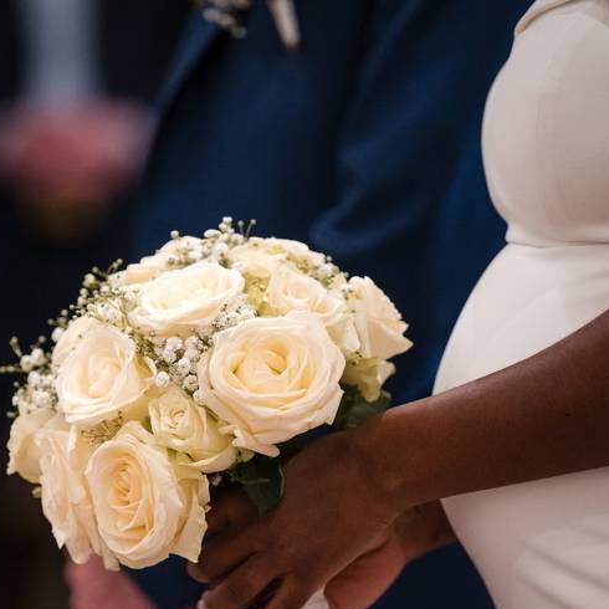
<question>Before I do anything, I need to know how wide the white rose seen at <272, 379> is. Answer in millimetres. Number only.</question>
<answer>89</answer>
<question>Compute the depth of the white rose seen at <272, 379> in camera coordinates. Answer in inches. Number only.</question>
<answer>48.4</answer>
